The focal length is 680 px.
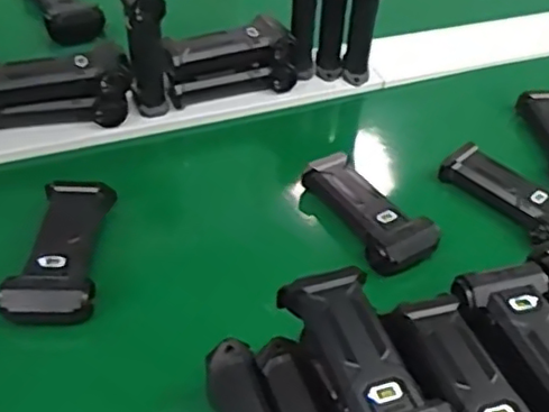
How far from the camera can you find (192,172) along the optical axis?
91.5 cm

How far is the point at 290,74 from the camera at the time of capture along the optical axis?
855 mm

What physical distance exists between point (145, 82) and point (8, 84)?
0.143 m

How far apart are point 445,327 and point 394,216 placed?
0.208 meters

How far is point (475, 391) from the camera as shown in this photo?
1.440 feet

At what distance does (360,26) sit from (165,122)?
27.3cm

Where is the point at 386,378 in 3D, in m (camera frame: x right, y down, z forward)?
(0.073, 0.112, 0.439)

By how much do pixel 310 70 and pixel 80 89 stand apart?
28.3cm

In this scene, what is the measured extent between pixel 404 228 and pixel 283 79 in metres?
0.291

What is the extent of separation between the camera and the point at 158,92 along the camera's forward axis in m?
0.820

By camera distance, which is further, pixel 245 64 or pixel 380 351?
pixel 245 64

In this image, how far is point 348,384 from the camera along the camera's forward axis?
1.444 feet

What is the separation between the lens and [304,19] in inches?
33.16

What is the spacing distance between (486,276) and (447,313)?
0.054m

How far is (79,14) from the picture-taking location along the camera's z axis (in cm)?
93.5

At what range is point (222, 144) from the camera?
0.897 metres

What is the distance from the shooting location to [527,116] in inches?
33.14

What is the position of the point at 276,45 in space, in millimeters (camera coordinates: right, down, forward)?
(4, -194, 823)

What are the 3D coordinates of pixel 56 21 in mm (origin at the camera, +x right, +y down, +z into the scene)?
(-289, -247, 940)
